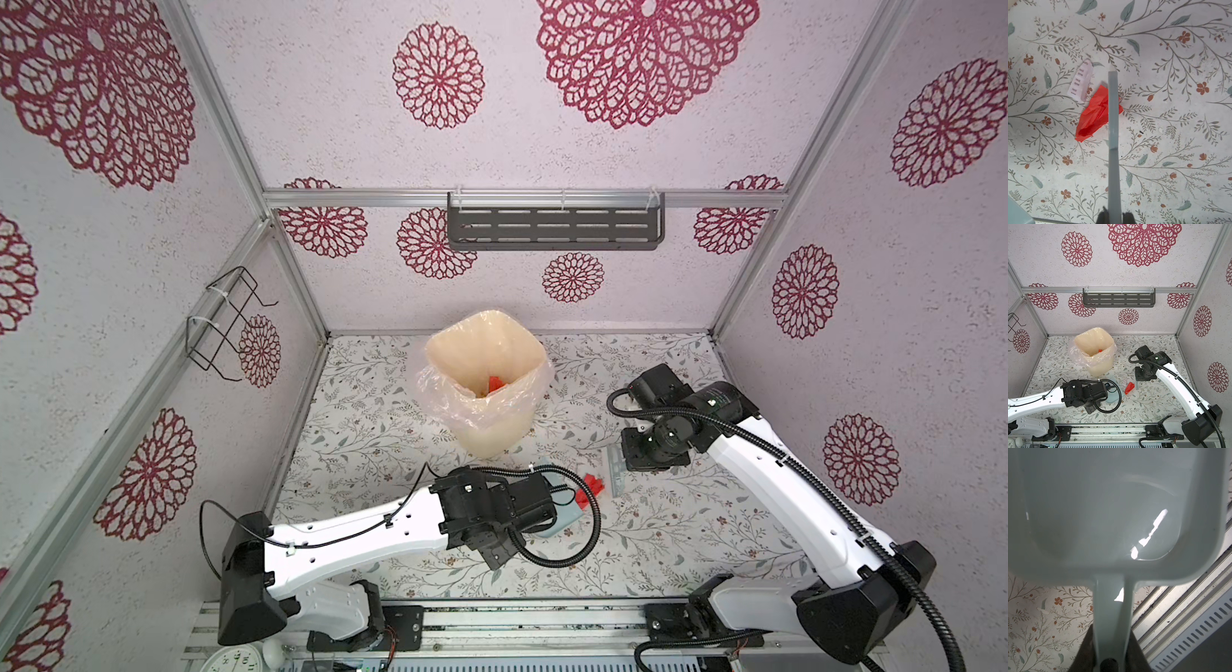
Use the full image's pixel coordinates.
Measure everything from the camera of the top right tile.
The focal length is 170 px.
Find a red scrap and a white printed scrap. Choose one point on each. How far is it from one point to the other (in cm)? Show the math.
Red scrap: at (1095, 113), depth ≈ 27.6 cm
White printed scrap: at (1081, 83), depth ≈ 26.7 cm
Difference across the image ≈ 4.9 cm
Depth difference = 27.6 - 26.7 = 0.9 cm
Total distance = √(difference across the image² + depth difference²) = √(4.9² + 0.9²) = 5.0 cm
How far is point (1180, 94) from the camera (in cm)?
26.5
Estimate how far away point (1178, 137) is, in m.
0.28
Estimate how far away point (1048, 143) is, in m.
0.30
